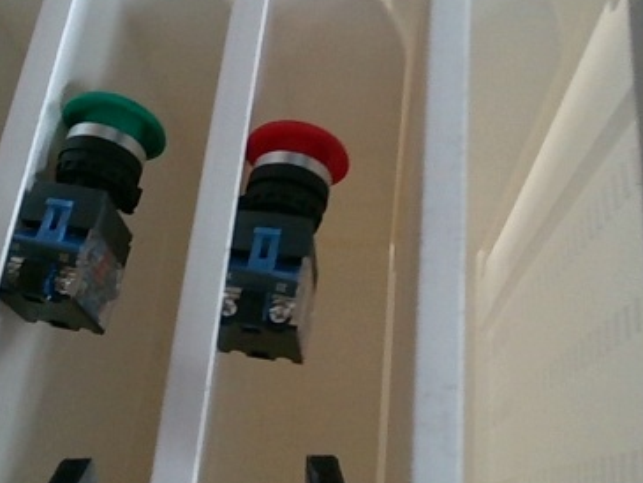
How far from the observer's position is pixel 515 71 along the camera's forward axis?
297mm

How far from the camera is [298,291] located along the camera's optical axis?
210mm

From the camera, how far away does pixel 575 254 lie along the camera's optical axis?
0.284 metres

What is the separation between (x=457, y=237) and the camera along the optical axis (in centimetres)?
19.6

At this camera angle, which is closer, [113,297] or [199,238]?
[199,238]

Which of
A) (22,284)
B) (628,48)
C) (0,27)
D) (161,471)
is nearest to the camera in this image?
(161,471)

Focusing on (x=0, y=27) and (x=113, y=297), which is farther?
(x=0, y=27)

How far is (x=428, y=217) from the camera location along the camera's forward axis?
0.198 metres

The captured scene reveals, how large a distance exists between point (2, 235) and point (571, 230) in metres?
0.218

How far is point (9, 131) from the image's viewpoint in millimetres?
209

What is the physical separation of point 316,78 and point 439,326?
153 millimetres

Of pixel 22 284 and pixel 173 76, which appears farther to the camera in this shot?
pixel 173 76

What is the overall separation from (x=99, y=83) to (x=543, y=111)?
7.81 inches

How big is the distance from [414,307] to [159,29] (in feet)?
0.567

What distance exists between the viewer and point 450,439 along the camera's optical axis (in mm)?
176

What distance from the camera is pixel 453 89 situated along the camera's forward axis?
0.215m

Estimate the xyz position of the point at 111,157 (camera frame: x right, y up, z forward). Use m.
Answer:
(-0.070, 0.028, 0.221)

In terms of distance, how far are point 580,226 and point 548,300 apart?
2.07 inches

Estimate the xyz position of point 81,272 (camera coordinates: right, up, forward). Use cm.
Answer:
(-7.3, -0.9, 20.1)

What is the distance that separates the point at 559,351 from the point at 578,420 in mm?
37

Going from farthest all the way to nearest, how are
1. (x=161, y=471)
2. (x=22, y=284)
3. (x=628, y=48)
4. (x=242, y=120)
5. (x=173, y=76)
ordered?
1. (x=173, y=76)
2. (x=628, y=48)
3. (x=242, y=120)
4. (x=22, y=284)
5. (x=161, y=471)

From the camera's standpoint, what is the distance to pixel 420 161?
211 millimetres

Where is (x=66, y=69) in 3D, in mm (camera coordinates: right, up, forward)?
(-88, 60, 227)
